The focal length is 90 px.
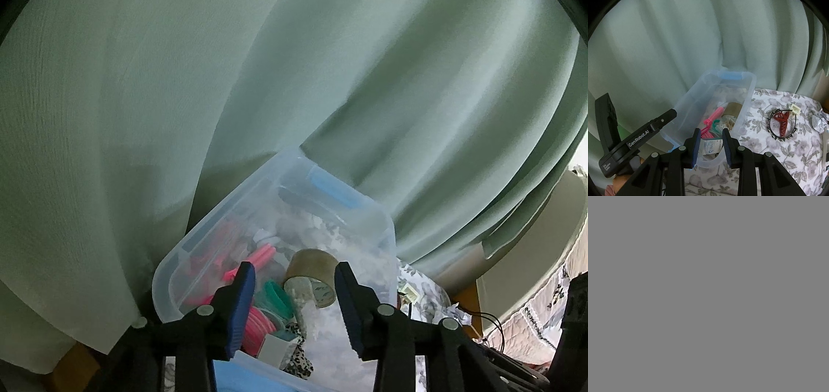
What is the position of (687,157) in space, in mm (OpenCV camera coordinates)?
(-20, 44, 69)

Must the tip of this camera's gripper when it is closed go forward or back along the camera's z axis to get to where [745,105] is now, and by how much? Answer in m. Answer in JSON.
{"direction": "forward", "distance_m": 0.074}

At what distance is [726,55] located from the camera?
0.369m

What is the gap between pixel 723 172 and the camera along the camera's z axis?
248 millimetres

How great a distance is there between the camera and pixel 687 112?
319 millimetres

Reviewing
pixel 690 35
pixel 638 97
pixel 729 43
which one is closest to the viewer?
pixel 638 97

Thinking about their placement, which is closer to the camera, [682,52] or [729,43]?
[729,43]

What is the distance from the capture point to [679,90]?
373mm

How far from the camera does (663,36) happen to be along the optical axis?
255 mm

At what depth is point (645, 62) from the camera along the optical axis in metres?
0.221

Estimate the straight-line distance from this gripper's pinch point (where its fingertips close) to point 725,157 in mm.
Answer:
64

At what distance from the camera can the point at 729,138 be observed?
9.8 cm

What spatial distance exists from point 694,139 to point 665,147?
30.4cm

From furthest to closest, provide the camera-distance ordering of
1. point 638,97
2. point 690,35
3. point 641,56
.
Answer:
point 690,35 → point 638,97 → point 641,56

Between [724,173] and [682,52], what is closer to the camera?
[724,173]

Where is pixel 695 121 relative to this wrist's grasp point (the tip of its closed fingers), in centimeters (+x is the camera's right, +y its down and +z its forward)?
(-6.1, 2.6, 24.5)

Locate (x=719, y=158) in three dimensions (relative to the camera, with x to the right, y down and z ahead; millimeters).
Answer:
(17, 93, 145)

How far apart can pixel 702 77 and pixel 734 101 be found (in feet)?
0.623

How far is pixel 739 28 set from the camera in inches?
8.74

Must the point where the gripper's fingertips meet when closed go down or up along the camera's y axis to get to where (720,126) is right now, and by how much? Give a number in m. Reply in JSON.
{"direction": "down", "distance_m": 0.030}

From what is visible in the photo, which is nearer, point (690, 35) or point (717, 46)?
point (690, 35)

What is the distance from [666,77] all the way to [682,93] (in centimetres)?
11.0

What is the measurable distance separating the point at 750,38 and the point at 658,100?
0.406 metres

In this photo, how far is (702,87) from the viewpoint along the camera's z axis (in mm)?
363

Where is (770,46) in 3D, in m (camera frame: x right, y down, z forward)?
(0.230, -0.225, 0.244)

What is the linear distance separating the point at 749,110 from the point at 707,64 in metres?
0.270

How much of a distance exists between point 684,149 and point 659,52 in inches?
12.38
